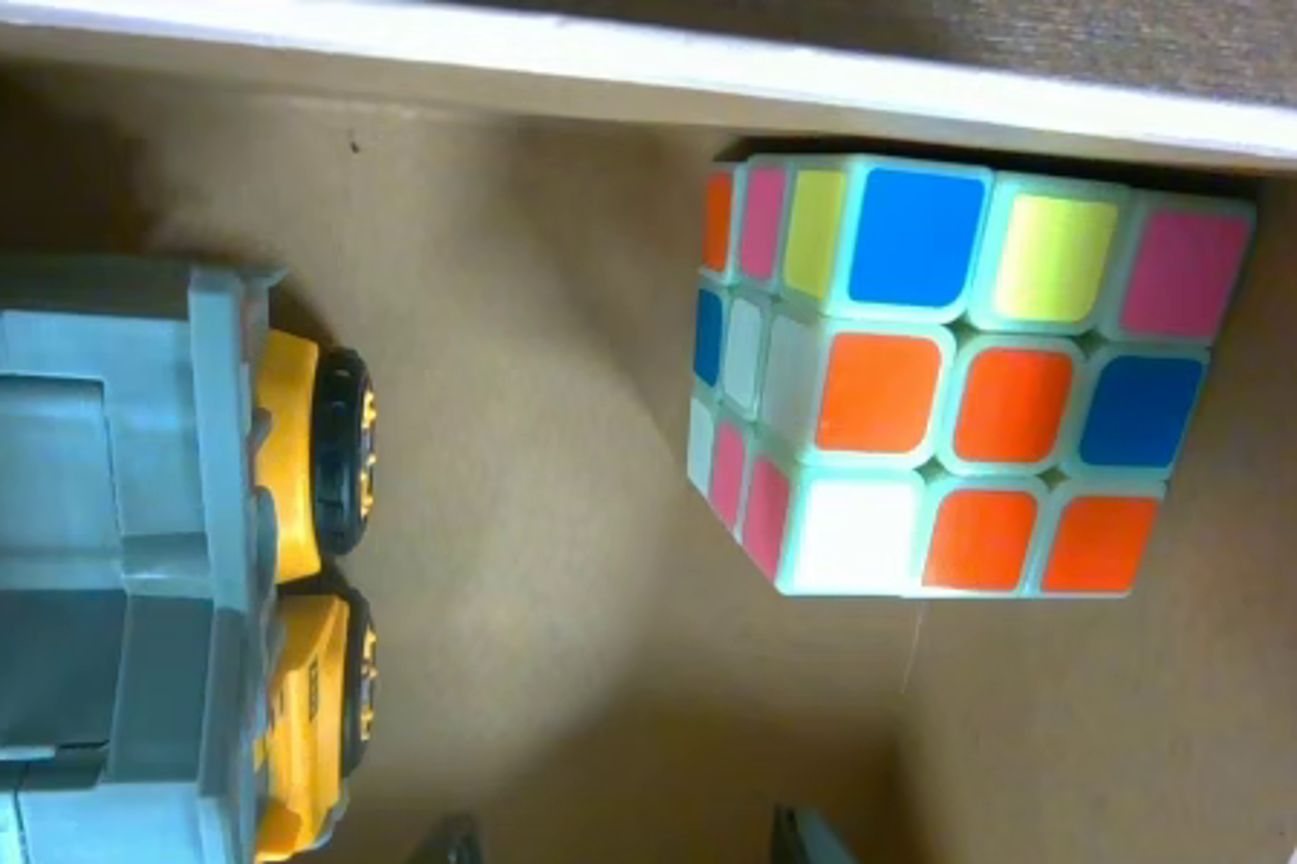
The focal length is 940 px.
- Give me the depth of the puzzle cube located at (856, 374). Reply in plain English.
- The puzzle cube located at (856, 374) has a depth from the camera of 12.2 centimeters.
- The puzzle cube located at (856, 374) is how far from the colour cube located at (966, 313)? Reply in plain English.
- The colour cube located at (966, 313) and the puzzle cube located at (856, 374) sit about 1.6 centimeters from each other.
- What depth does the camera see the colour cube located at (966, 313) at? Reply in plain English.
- The camera sees the colour cube located at (966, 313) at a depth of 12.1 centimeters.
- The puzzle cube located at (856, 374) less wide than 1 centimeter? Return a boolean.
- False
